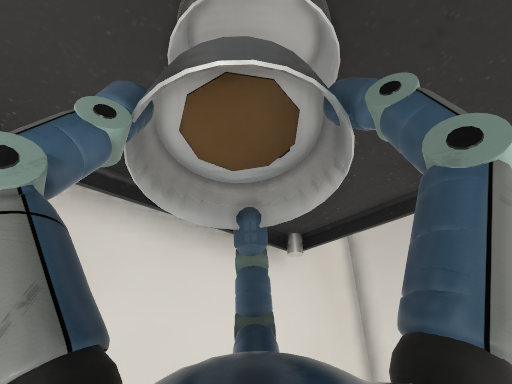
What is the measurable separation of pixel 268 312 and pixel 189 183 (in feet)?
0.24

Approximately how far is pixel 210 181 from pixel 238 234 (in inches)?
1.29

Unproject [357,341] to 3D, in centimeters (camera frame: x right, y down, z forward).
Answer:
(18.8, 27.6, 55.4)

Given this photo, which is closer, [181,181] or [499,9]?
[181,181]

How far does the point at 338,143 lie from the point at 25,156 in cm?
10.5

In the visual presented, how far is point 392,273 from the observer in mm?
574

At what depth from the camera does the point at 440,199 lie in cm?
6.3

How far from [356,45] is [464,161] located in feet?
0.51

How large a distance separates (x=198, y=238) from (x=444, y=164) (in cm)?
36.9

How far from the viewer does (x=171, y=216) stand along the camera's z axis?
0.39m

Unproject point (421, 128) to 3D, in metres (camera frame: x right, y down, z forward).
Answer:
(0.043, -0.017, 0.079)

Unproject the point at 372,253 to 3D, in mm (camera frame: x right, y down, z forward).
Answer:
(241, 127, 619)

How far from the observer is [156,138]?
0.14 m

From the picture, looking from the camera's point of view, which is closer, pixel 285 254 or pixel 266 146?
pixel 266 146

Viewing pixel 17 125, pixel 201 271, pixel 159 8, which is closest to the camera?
pixel 159 8

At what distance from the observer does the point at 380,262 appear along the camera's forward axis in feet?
1.97

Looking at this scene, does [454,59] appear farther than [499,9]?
Yes

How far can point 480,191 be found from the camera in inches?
2.34

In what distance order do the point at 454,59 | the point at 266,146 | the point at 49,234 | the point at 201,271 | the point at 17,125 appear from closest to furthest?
the point at 49,234, the point at 266,146, the point at 454,59, the point at 17,125, the point at 201,271

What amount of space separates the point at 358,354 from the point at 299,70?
583 mm

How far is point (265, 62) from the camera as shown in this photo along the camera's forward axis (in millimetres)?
88

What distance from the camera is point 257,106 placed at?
0.422 ft

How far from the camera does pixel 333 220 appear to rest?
41.9cm
